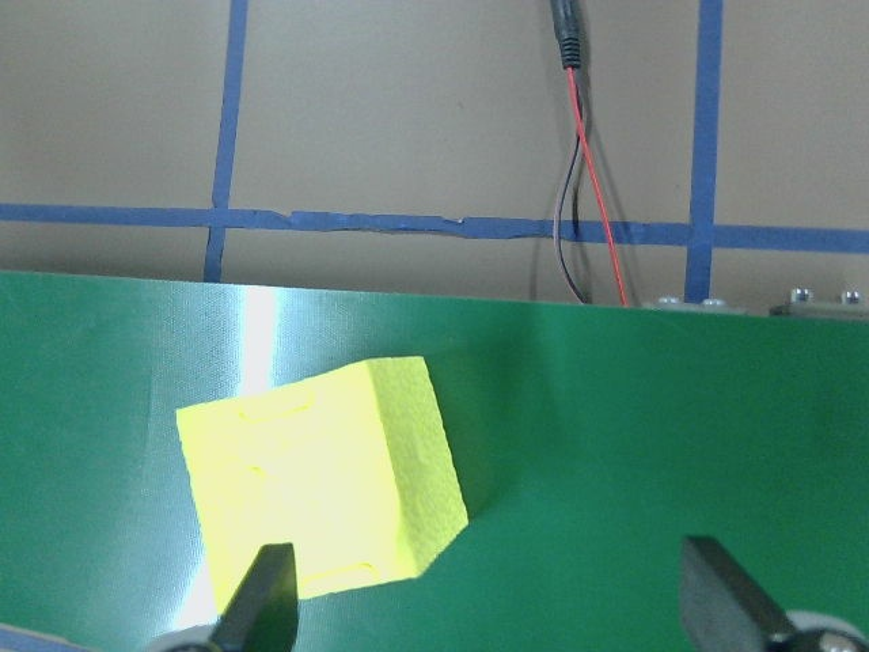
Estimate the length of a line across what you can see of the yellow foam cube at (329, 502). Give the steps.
Real size ≈ 5.6 cm
Opposite edges: (303, 380), (348, 590)
Size in the image = √((348 − 303)² + (590 − 380)²) = 215 px
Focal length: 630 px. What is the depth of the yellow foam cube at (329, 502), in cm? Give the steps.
Depth = focal length × real size ÷ size in the image = 630 × 5.6 ÷ 215 = 16.4 cm
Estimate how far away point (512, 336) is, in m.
0.216
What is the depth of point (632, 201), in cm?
28.4
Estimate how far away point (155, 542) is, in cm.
23.7
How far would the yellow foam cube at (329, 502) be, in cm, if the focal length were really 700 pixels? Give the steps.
Depth = focal length × real size ÷ size in the image = 700 × 5.6 ÷ 215 = 18.2 cm
